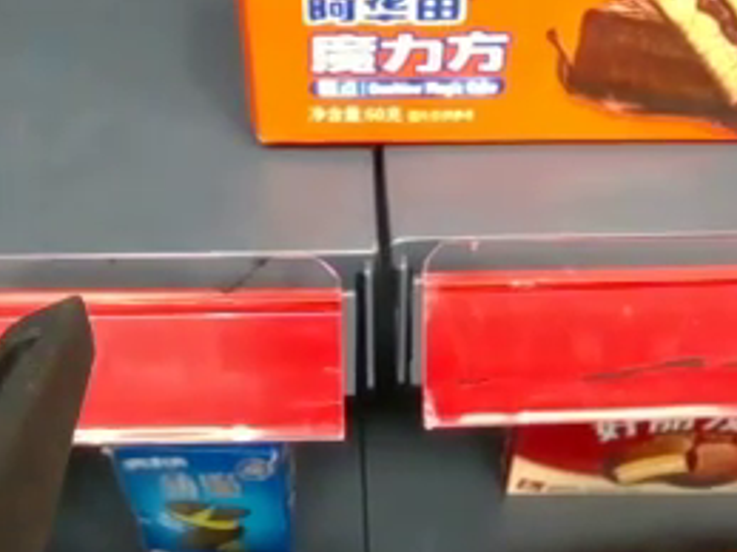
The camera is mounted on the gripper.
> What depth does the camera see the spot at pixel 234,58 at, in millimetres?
Somewhere near 289 mm.
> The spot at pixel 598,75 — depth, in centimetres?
Depth: 24.2 cm.
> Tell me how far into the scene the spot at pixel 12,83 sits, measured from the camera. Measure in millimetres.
About 281 mm.
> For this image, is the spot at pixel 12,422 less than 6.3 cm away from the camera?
no
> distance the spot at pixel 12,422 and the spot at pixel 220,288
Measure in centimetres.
About 13.7 cm, straight-line.
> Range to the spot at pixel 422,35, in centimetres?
Approximately 23.3 cm.
